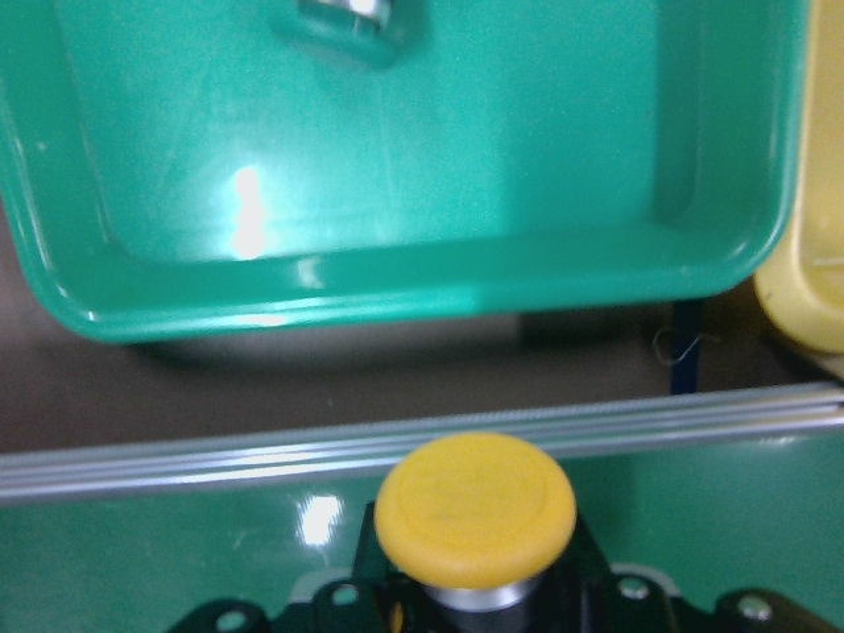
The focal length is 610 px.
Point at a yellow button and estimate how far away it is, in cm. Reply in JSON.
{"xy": [476, 513], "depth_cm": 11.8}
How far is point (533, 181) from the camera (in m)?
0.255
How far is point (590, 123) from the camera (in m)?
0.248
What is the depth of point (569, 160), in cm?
25.2
